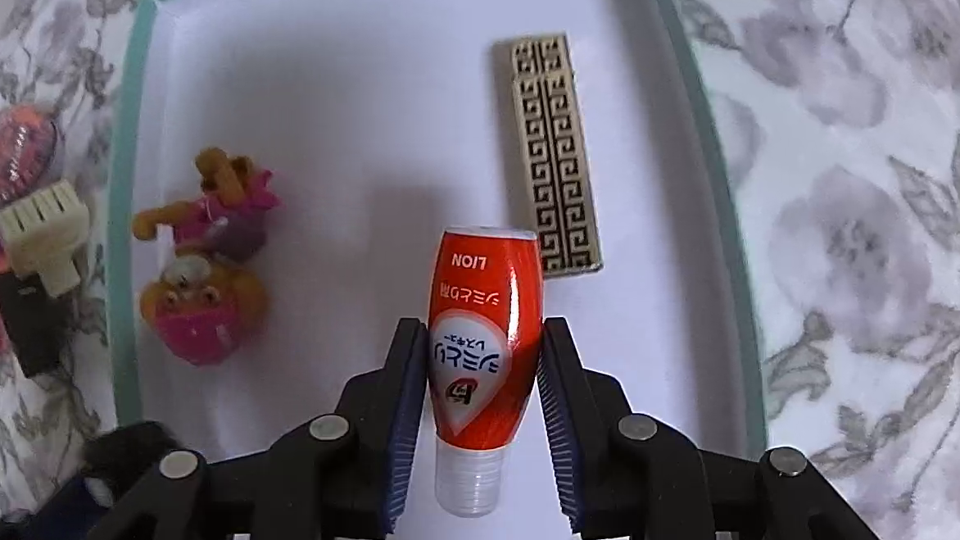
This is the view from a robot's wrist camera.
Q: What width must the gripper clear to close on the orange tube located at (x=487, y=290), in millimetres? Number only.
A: 24
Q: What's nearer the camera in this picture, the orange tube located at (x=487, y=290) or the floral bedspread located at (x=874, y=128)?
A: orange tube
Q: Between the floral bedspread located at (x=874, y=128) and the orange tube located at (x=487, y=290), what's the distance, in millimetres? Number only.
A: 166
